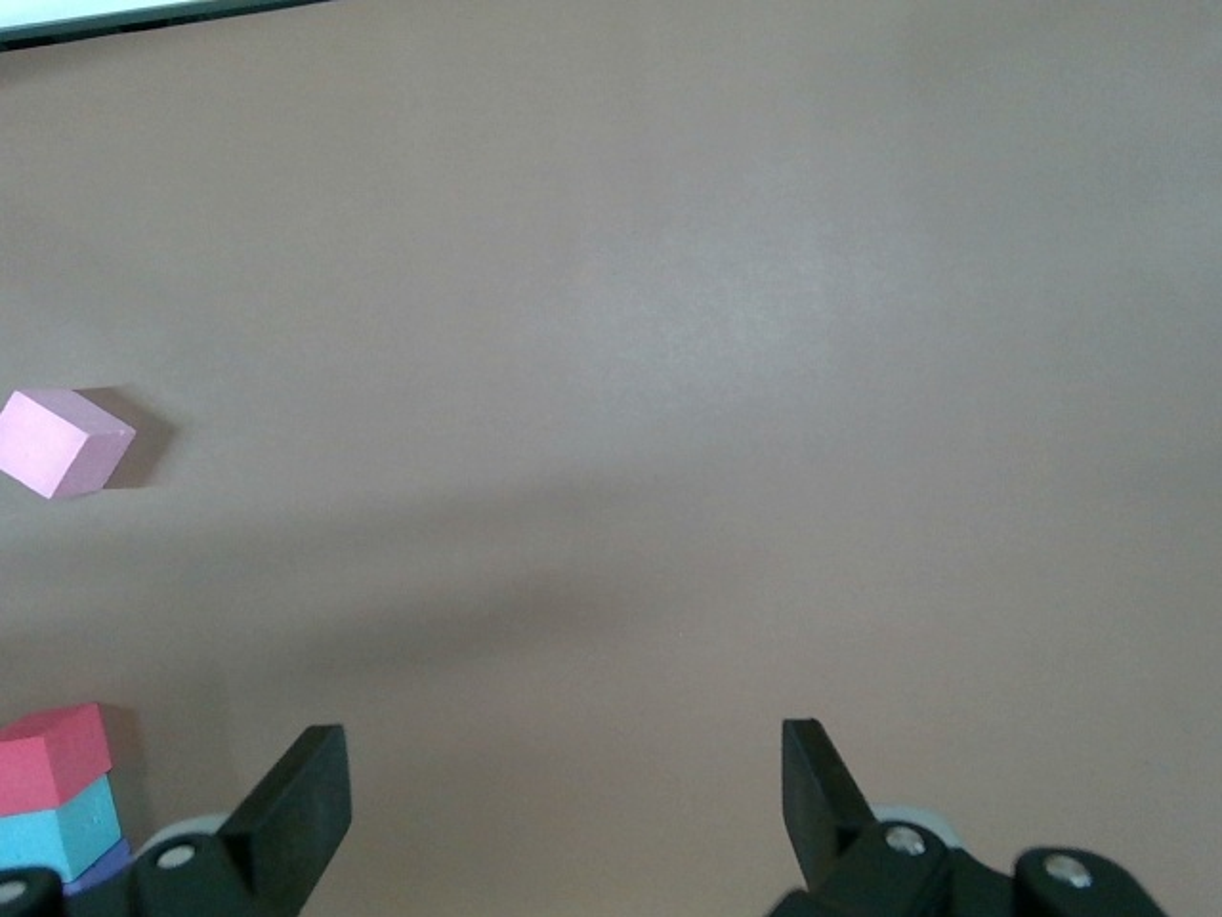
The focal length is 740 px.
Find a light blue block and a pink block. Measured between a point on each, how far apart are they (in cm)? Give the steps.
Light blue block: pixel (65, 839), depth ≈ 57.9 cm
Pink block: pixel (62, 444), depth ≈ 54.7 cm
Gap in the image plane ≈ 31.2 cm
Depth gap = 57.9 − 54.7 = 3.2 cm
Distance = √(gap in the image plane² + depth gap²) = √(31.2² + 3.2²) = 31.4 cm
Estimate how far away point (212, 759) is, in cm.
63.1
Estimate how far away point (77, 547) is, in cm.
61.5
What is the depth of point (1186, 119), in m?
0.59
